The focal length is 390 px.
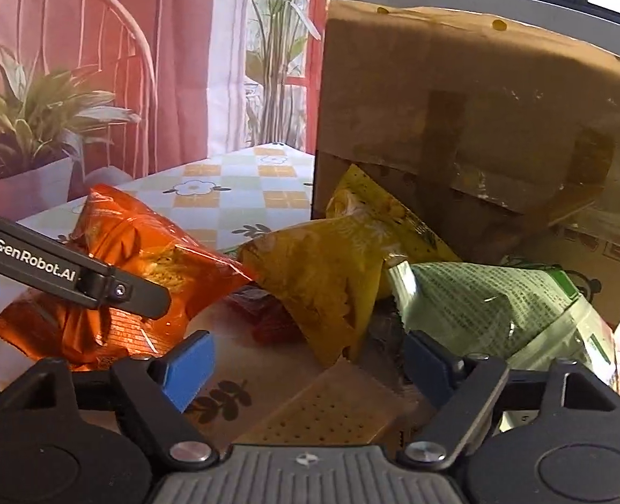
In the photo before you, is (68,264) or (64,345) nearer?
(68,264)

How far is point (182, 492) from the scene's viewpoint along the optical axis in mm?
47

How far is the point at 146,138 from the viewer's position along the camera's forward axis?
553 mm

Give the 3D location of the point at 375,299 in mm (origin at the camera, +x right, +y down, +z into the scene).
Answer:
(41, 30, 249)

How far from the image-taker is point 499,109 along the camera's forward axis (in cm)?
23.8

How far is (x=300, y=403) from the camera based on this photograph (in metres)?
0.205

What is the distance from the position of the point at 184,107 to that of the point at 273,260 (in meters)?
0.427

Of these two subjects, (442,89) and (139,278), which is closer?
(139,278)

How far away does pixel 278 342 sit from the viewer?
26.6cm

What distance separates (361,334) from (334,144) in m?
0.166

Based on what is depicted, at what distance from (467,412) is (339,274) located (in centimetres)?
18.2

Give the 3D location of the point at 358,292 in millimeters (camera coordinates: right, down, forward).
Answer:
(29, 24, 243)

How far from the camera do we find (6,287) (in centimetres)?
28.1

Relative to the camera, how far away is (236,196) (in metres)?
0.486

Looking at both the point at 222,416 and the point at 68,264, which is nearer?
the point at 68,264

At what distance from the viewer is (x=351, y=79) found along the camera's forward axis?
29.6cm

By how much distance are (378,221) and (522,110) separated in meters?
0.124

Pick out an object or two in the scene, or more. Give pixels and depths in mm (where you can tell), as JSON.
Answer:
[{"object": "tan cracker packet", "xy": [332, 410], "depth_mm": 202}, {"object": "green snack bag", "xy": [509, 313]}, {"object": "big cardboard box", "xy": [498, 120], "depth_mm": 241}]
